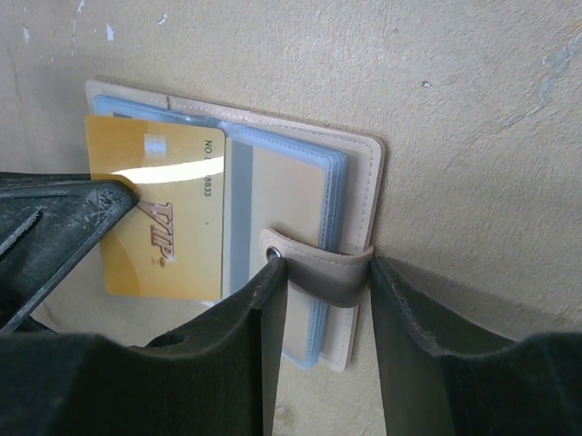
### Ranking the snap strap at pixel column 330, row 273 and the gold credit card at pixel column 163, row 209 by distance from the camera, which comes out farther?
the gold credit card

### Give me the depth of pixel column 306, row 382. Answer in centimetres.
Roughly 19.1 cm from the viewpoint.

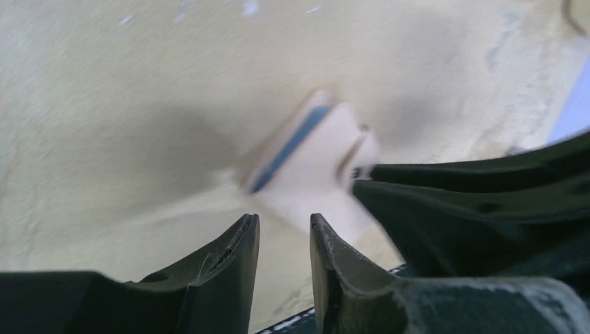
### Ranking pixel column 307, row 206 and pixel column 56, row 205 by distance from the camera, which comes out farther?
pixel column 307, row 206

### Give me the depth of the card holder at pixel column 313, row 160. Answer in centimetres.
Roughly 17.6 cm from the viewpoint.

